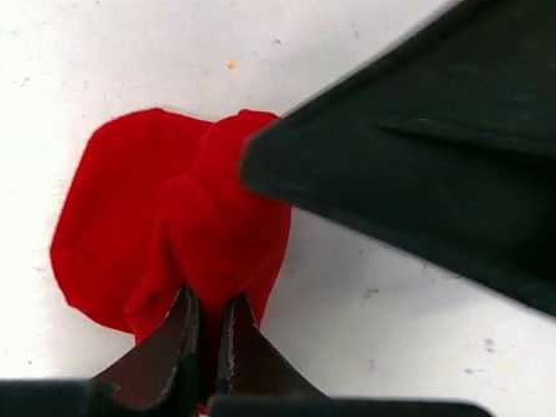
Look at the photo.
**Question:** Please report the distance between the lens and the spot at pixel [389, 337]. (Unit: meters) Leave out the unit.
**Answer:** 0.210

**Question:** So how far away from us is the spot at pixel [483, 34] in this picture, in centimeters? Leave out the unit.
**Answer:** 9.8

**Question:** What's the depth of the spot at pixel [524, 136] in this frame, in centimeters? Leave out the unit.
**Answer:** 9.1

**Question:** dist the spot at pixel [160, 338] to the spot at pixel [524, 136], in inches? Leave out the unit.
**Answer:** 3.1

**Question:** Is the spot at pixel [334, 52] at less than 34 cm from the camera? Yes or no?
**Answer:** yes

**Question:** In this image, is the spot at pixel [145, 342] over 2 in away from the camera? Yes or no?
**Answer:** yes

